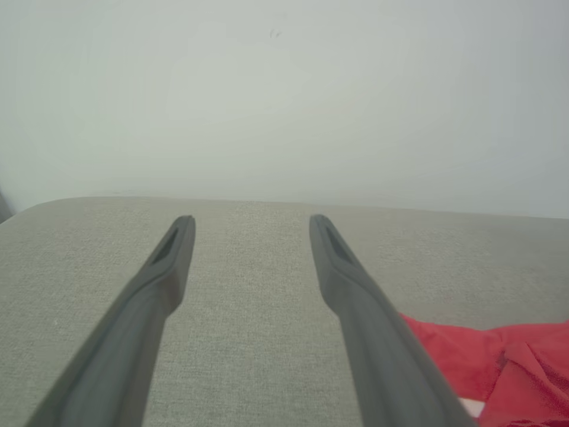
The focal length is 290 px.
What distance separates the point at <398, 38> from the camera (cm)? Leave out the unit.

54.1

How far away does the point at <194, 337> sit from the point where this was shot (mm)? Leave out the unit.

243

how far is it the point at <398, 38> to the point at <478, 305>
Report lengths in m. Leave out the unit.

0.482

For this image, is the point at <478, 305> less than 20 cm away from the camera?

no

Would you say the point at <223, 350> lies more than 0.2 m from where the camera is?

yes

